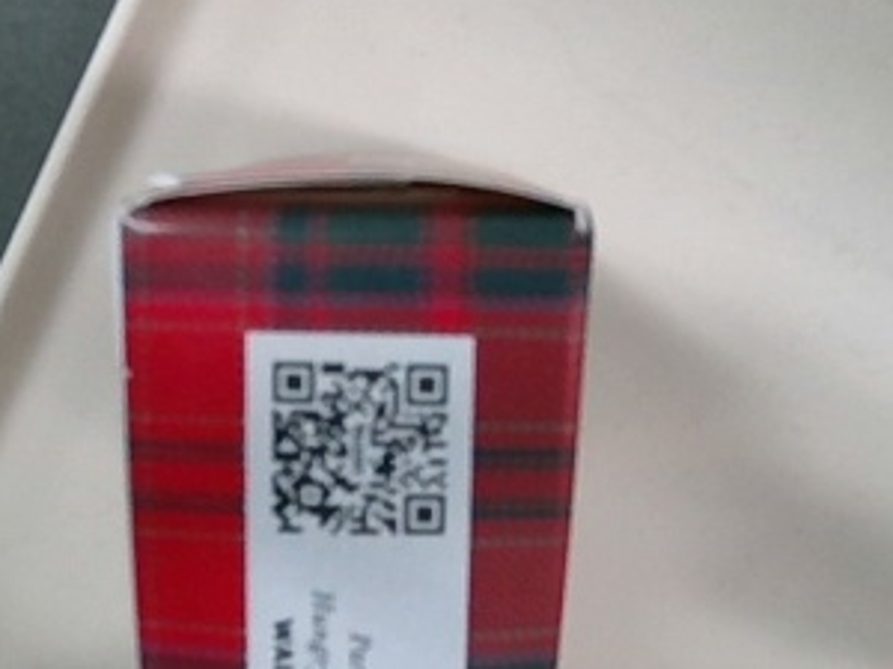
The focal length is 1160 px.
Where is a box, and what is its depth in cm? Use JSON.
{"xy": [355, 545], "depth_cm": 10.5}
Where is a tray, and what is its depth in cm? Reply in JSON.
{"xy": [837, 423], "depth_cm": 21.9}
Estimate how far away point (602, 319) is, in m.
0.211
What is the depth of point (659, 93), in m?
0.202
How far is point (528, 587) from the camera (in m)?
0.108
